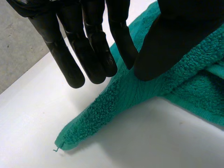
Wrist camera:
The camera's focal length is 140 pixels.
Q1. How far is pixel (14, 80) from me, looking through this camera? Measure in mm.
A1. 515 mm

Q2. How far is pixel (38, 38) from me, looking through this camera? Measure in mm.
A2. 525 mm

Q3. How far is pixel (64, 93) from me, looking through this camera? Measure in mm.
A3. 240 mm

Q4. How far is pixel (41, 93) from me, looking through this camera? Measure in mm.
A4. 280 mm

